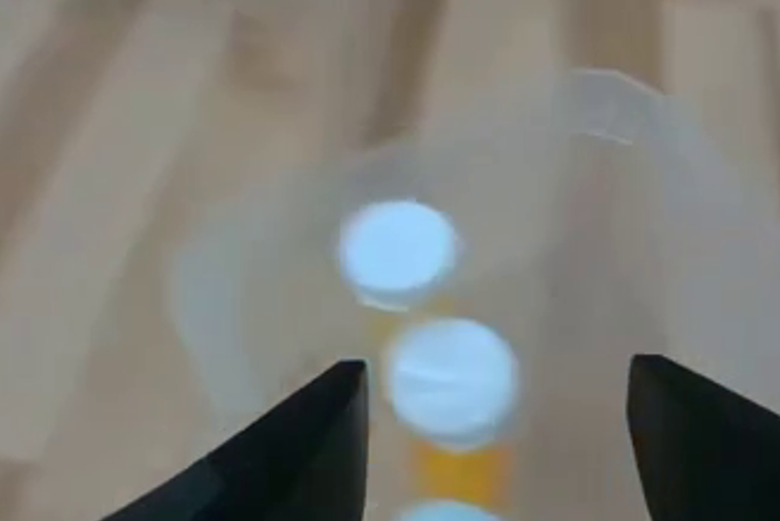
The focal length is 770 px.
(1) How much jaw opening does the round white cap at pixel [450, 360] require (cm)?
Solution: 2.6
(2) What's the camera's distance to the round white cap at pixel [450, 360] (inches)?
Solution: 6.1
